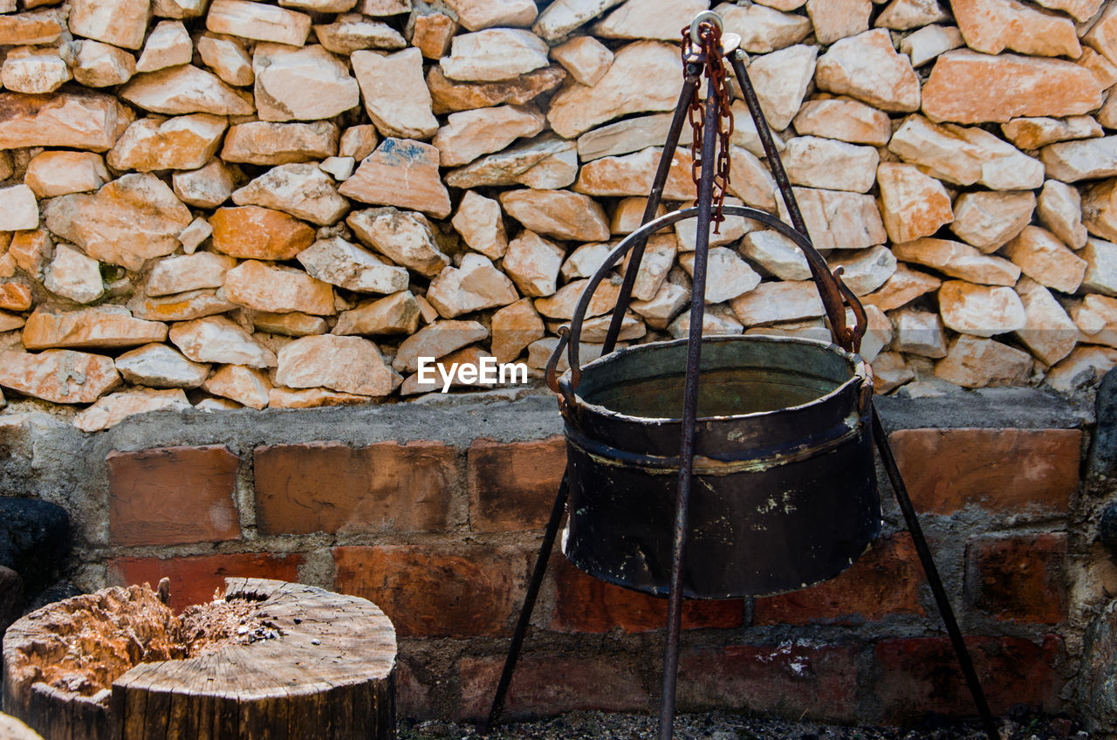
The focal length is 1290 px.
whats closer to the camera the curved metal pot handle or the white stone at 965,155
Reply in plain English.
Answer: The curved metal pot handle is in front.
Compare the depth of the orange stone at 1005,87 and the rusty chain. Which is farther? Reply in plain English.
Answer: Farther: the orange stone
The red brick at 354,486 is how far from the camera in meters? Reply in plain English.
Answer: Approximately 1.67 meters.
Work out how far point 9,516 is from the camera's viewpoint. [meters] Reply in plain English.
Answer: Somewhere near 1.60 meters.
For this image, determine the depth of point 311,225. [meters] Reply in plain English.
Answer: Somewhere near 1.66 meters.
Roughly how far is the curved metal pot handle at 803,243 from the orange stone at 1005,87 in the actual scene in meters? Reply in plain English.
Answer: Estimated: 0.41 meters.
